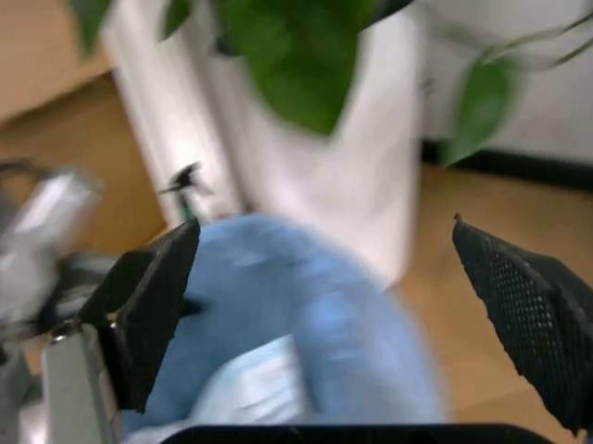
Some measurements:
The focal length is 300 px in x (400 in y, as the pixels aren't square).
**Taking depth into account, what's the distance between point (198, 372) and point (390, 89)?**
About 0.391 m, straight-line.

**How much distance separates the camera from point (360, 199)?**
Roughly 0.512 m from the viewpoint.

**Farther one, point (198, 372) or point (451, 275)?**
Probably point (451, 275).

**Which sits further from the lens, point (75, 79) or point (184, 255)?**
I think point (75, 79).

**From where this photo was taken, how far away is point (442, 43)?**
I'd say 0.745 m.

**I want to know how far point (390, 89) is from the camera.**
0.452 m.

